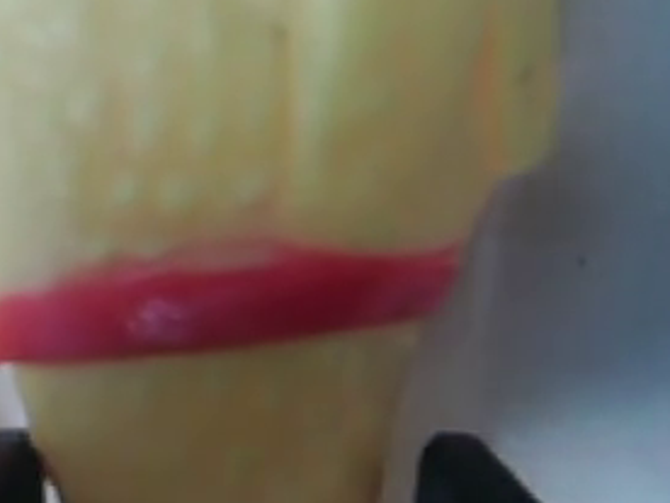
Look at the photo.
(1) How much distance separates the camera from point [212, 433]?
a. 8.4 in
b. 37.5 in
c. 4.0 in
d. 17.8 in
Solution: c
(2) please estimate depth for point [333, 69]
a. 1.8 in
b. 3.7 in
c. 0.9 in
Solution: b
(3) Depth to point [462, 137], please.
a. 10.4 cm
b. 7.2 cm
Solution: a
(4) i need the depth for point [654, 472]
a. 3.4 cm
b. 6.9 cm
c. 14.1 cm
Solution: c
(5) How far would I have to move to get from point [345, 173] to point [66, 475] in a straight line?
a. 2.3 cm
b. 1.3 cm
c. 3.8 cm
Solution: c
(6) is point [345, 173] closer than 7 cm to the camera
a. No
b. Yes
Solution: a
